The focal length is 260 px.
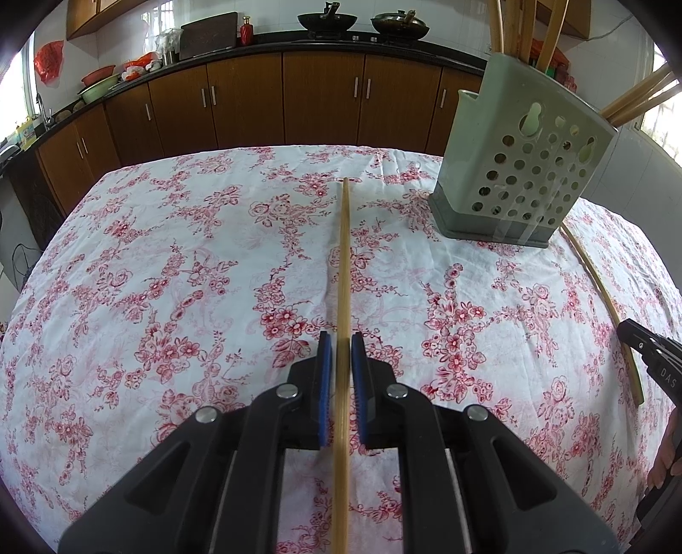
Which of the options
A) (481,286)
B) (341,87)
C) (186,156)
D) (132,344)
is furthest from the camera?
(341,87)

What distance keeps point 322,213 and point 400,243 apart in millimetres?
63

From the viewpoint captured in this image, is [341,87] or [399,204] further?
[341,87]

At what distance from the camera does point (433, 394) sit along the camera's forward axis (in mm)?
115

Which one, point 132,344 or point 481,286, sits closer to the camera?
point 132,344

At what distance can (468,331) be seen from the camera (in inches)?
5.42

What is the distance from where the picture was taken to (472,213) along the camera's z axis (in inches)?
6.83

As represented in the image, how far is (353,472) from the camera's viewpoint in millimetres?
91

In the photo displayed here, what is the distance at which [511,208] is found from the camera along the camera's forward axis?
166mm

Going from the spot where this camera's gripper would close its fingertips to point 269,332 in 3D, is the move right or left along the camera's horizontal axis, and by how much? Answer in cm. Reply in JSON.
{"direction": "left", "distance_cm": 3.6}

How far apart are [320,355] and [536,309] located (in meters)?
0.158

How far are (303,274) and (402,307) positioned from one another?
6.2 centimetres

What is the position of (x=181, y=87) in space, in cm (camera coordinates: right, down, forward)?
(-79.6, -96.3, 87.1)

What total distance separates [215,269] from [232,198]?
80 millimetres

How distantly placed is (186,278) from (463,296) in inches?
7.01

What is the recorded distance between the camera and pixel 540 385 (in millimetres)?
114

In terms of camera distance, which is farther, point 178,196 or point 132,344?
point 178,196

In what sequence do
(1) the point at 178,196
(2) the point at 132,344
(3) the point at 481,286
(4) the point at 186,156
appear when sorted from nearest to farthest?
(2) the point at 132,344, (3) the point at 481,286, (1) the point at 178,196, (4) the point at 186,156

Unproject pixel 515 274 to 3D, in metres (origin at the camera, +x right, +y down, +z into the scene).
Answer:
(0.136, -0.003, 0.170)

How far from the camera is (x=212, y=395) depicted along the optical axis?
0.351 feet

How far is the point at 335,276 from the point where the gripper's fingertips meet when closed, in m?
0.045

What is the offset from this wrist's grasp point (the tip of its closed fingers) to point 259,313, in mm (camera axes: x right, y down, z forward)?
(-43, -15, 7)

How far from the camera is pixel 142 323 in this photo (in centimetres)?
12.5

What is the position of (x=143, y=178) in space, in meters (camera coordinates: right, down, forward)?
(-0.237, -0.121, 0.234)

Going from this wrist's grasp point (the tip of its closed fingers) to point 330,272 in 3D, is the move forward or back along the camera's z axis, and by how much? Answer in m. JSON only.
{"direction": "forward", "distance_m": 0.029}

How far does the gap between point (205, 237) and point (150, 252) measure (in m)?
0.048

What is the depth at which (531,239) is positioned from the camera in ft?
0.628
